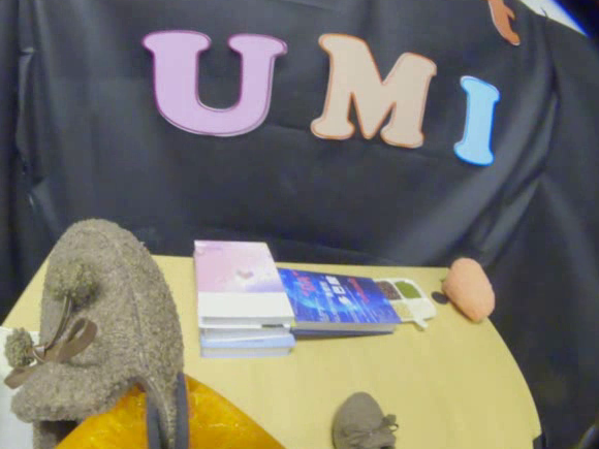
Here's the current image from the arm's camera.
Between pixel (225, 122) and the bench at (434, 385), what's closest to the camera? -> bench at (434, 385)
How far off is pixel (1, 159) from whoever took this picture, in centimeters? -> 56.0
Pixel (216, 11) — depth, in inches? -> 25.3
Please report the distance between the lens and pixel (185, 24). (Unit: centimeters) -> 64.1
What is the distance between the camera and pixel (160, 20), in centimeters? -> 62.1
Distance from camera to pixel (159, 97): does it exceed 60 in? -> No
